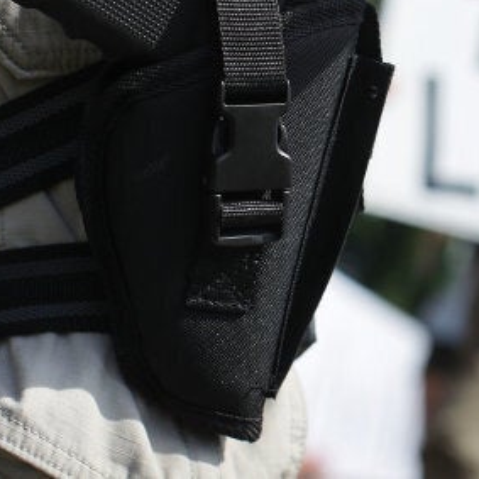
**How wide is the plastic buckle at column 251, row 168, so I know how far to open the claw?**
1.3 inches.

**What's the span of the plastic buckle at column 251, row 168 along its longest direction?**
2.4 inches.

